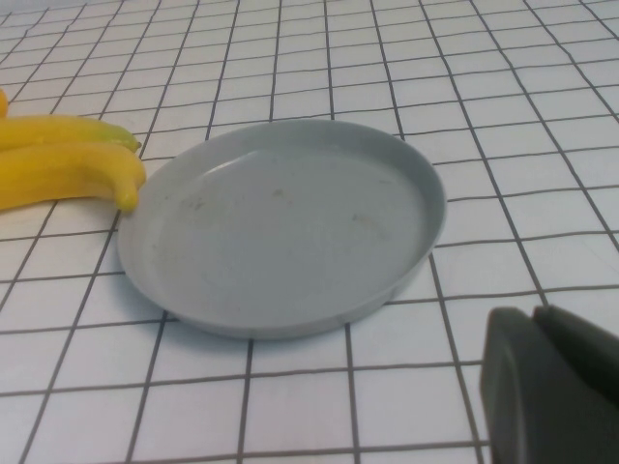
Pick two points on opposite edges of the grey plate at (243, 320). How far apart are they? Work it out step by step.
Physical size: about 18.6 cm
Opposite edges: (118, 248), (445, 212)
Size in the image = sqrt((445 - 118)^2 + (248 - 212)^2) = 329 px
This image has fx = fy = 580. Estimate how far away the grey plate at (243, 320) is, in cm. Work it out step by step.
Distance = focal length * physical size / size in the image = 580 * 18.6 / 329 = 32.8 cm
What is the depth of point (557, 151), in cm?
38.6
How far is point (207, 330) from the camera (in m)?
0.294
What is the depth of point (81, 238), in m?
0.378
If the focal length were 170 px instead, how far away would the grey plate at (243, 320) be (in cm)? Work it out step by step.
Distance = focal length * physical size / size in the image = 170 * 18.6 / 329 = 9.6 cm
